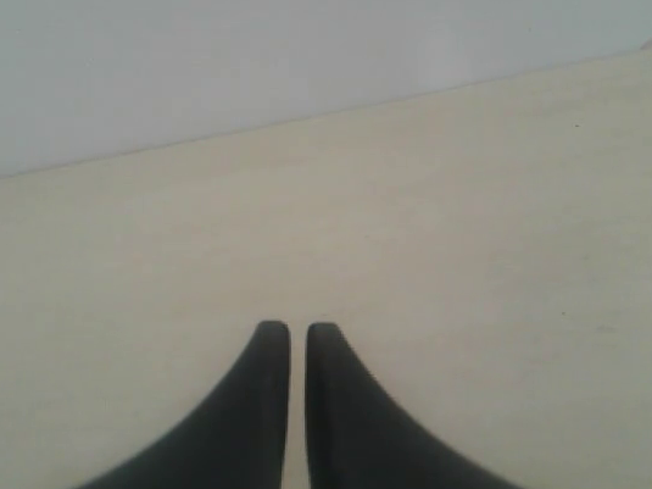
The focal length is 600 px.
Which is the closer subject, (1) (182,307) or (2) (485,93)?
(1) (182,307)

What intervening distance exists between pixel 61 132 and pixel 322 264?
31.4 centimetres

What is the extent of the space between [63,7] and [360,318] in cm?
35.8

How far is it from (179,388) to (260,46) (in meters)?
0.310

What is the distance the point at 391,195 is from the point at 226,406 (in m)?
0.376

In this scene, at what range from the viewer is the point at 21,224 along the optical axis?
516 mm

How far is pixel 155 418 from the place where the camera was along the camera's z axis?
0.323m

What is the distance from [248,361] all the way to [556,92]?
508mm

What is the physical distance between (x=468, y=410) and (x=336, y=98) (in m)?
0.342

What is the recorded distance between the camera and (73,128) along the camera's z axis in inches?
21.76

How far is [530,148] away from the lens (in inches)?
18.43

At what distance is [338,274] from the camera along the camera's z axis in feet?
1.268

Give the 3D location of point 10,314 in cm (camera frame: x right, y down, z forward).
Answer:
(-22.0, 4.8, 41.7)

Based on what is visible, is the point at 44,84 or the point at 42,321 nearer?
the point at 42,321

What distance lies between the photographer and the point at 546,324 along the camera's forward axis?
327 millimetres

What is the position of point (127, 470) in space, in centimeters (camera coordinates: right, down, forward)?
(-2.1, 2.3, 6.2)

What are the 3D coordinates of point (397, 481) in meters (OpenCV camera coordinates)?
(0.007, 0.025, 0.064)

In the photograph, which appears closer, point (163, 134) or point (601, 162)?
point (601, 162)

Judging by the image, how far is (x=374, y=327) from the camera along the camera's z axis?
34.6cm

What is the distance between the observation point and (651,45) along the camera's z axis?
1.794 ft

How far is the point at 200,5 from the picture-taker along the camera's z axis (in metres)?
0.489
